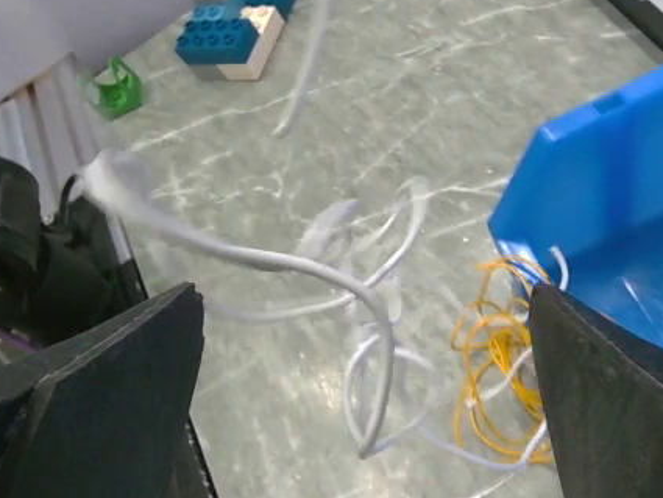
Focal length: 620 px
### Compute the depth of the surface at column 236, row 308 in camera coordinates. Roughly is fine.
421 mm

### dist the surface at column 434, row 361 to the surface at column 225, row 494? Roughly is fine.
143 mm

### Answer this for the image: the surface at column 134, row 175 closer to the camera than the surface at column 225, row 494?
No

